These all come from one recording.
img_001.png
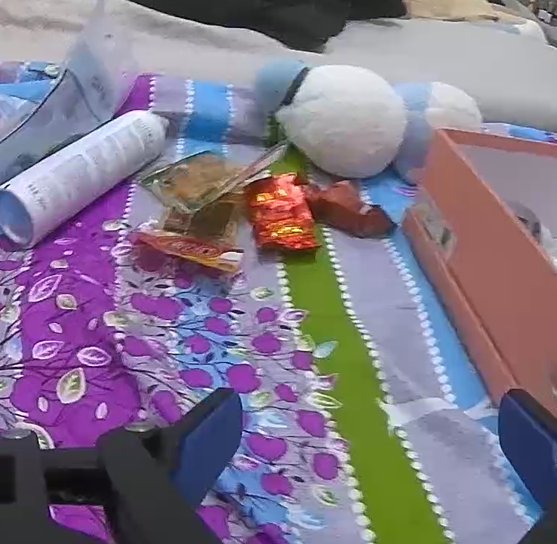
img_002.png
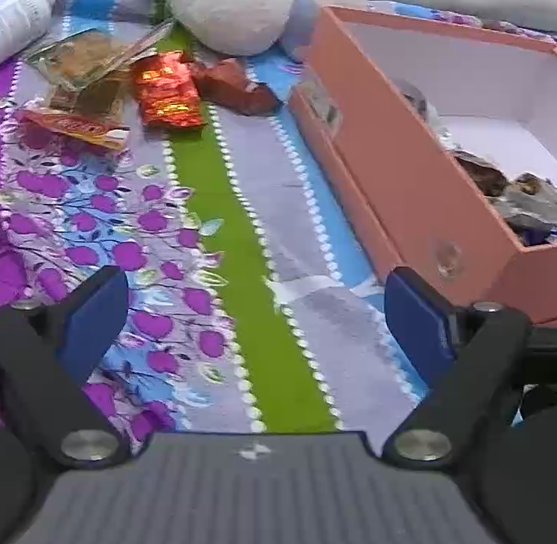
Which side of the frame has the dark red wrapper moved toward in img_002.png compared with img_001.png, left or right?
left
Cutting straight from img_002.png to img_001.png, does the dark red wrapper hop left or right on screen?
right
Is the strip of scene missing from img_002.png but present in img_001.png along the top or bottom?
top
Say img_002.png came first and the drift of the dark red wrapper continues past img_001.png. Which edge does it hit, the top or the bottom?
the bottom
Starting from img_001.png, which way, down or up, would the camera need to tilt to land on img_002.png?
down
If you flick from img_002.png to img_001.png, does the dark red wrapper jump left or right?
right
